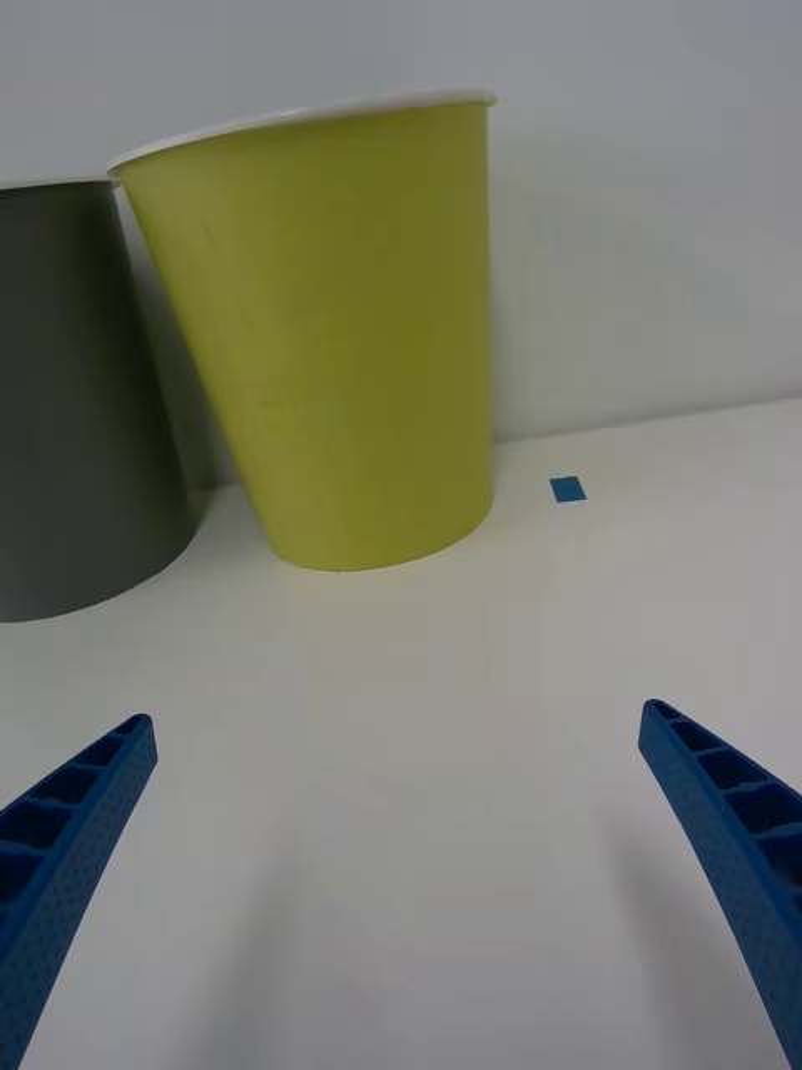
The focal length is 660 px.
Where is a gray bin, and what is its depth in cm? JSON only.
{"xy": [74, 400], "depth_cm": 36.4}
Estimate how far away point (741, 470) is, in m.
0.432
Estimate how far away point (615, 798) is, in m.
0.228
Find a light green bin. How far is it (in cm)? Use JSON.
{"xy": [341, 335], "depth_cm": 32.3}
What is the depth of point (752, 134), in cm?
44.0
